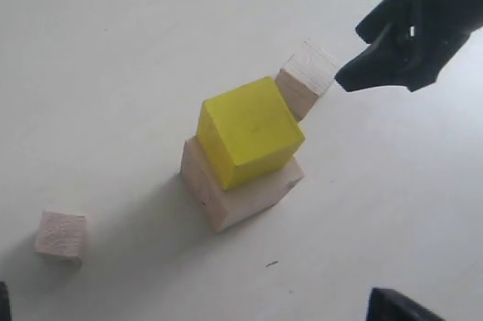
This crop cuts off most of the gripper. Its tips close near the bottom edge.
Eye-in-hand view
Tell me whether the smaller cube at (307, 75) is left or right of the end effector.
Right.
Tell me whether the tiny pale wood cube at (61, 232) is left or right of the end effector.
Left.
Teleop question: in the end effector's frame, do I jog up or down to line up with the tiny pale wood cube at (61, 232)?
Down.
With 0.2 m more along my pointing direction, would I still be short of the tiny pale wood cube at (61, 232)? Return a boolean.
True
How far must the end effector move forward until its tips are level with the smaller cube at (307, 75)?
381 mm.
